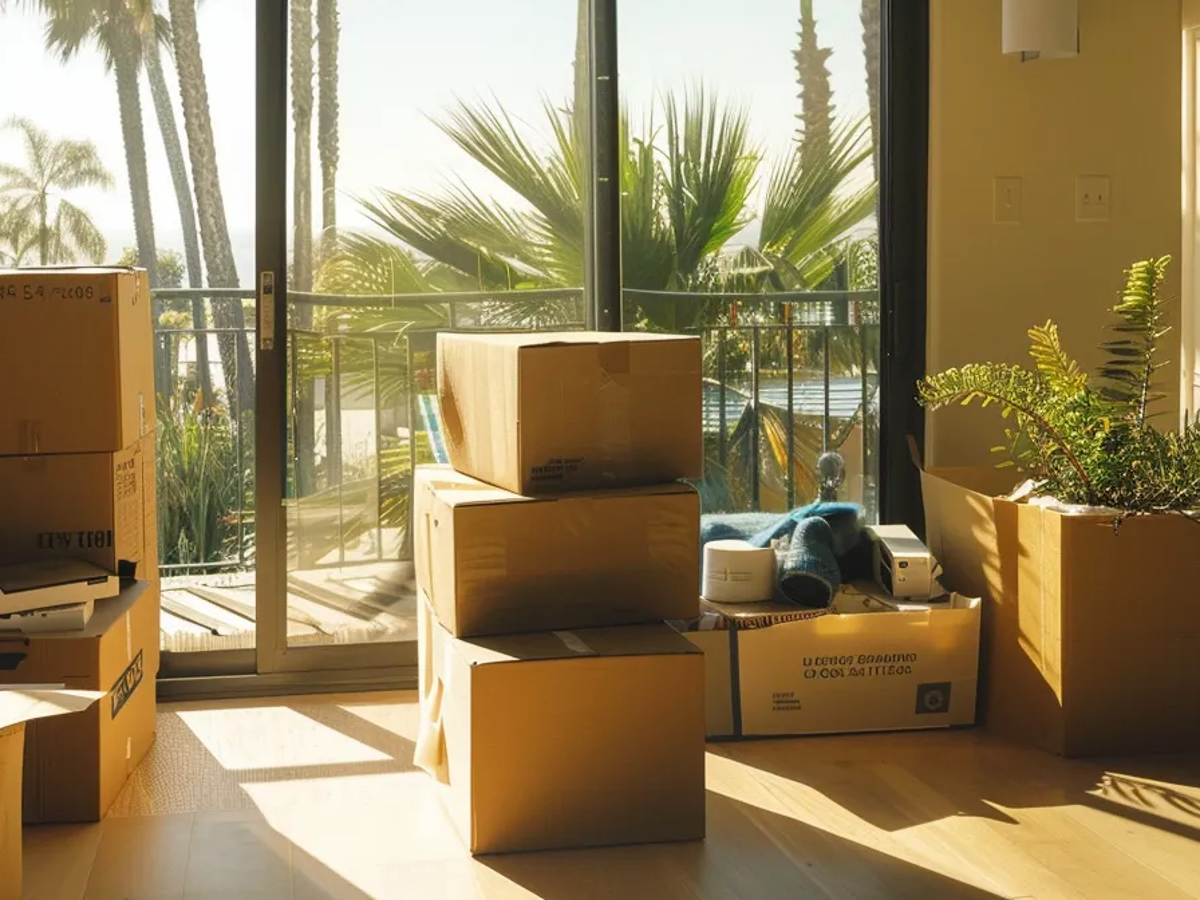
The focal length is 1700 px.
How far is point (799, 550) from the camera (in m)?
3.730
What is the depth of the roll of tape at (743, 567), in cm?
360.4
